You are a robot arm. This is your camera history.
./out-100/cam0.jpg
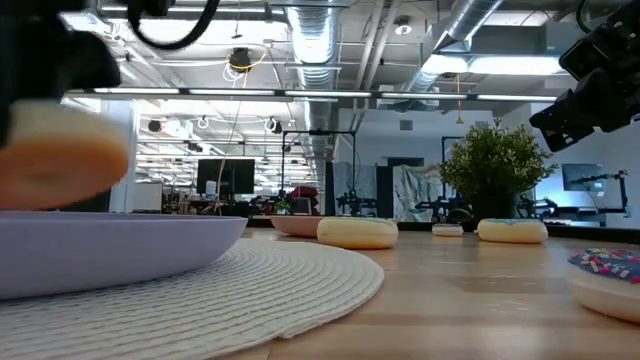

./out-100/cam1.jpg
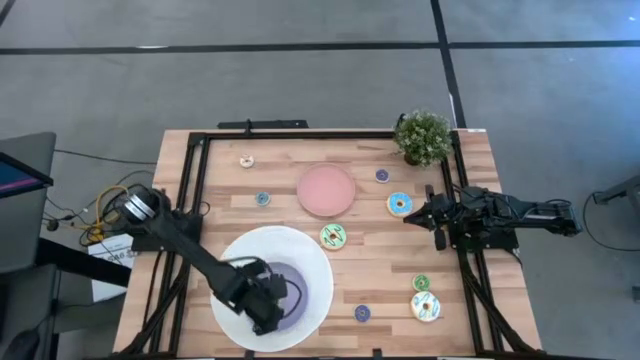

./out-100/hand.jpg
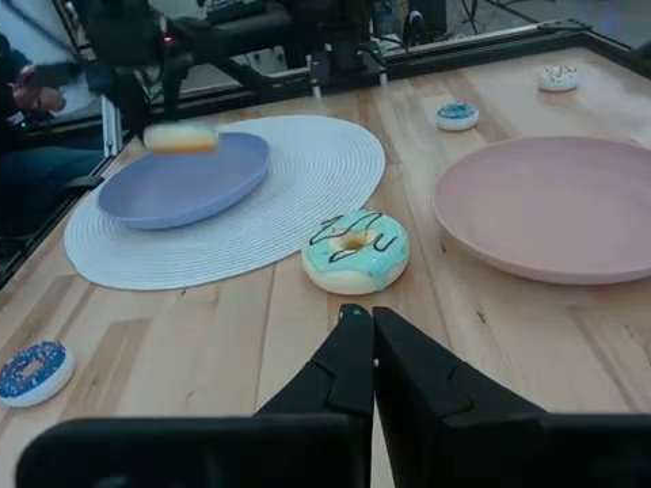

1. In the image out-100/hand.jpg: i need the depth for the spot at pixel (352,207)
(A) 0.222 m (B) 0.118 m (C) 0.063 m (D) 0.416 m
(D) 0.416 m
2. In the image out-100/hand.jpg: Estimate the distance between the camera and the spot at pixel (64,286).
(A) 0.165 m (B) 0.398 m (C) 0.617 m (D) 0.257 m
(B) 0.398 m
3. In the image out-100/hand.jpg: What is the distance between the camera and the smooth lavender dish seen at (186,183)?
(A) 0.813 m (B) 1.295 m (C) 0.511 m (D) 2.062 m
(C) 0.511 m
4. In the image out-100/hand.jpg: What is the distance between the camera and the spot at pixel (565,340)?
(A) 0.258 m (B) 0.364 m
(A) 0.258 m
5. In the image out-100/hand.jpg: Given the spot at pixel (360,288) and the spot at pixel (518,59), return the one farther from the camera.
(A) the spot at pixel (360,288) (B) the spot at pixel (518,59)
(B) the spot at pixel (518,59)
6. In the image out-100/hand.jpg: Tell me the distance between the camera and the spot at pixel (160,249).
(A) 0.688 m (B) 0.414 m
(B) 0.414 m
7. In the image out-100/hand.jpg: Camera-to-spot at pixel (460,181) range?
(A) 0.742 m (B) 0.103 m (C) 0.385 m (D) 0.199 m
(C) 0.385 m
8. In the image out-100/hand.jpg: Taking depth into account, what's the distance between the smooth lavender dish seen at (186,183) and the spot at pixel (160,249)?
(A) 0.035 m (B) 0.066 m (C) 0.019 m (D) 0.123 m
(D) 0.123 m
